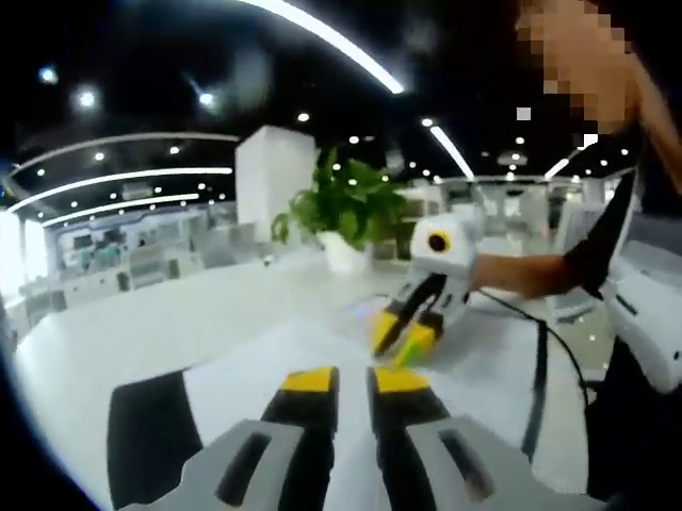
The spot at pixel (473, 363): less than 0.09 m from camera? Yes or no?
no
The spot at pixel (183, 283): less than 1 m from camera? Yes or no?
yes
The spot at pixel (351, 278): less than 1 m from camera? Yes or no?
yes
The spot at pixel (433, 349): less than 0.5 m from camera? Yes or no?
yes
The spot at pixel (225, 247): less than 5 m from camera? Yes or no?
yes
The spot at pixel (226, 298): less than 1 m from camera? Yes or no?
yes
